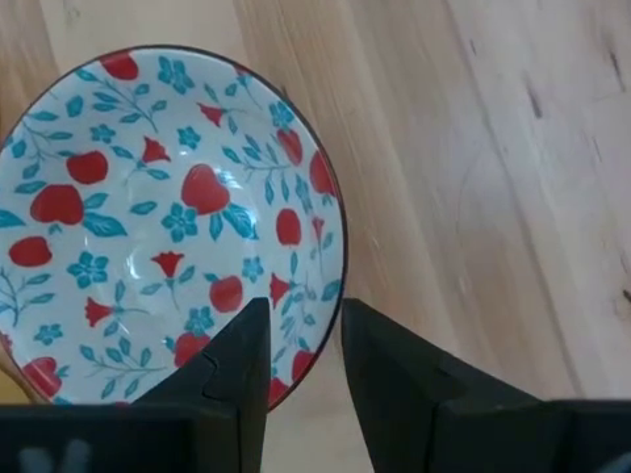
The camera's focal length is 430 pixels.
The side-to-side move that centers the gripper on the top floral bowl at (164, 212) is 2 inches to the left.
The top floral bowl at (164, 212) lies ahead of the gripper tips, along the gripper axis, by 3 inches.
